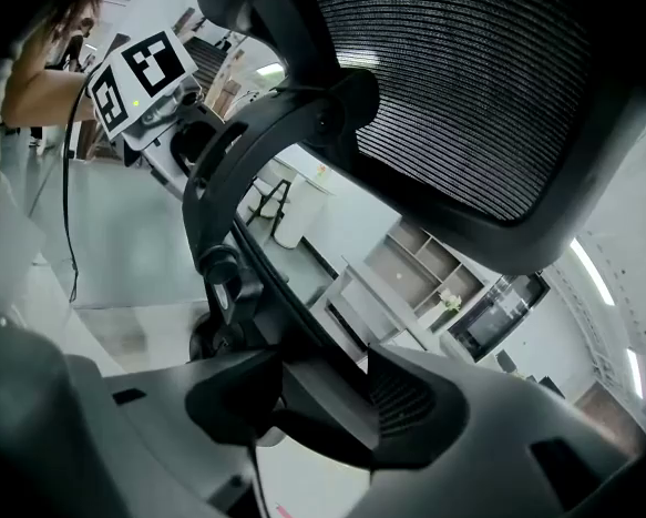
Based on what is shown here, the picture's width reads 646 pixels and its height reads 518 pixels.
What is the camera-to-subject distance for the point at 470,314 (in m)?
2.98

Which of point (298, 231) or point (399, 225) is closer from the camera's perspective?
point (399, 225)

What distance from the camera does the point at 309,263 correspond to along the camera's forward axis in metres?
1.91

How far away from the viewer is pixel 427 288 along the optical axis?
127.3cm

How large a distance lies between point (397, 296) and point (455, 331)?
11.035 feet

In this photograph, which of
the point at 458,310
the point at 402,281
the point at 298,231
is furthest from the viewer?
the point at 298,231

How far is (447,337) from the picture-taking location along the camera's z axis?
120.59 inches

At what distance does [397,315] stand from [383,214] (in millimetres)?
944

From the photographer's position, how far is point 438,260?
1.22m

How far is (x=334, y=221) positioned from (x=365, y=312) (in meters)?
1.03

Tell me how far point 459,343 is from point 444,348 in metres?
0.84

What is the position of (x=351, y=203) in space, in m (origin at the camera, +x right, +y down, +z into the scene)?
(0.309, -0.594, 1.739)

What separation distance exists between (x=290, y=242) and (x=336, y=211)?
617 mm

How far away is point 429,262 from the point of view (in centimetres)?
126.1

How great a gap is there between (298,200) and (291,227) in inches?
11.65

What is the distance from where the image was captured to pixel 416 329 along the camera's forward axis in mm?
1026

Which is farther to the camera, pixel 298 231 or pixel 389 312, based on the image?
pixel 298 231

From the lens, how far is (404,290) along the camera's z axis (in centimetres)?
139.7

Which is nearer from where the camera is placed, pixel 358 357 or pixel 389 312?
pixel 389 312

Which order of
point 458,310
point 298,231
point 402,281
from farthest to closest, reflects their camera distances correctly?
point 298,231 → point 402,281 → point 458,310

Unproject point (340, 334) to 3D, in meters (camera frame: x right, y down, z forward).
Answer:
(0.189, 0.795, 1.666)

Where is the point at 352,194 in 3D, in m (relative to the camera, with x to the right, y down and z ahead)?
(0.322, -0.691, 1.729)

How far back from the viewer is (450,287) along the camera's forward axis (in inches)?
45.67
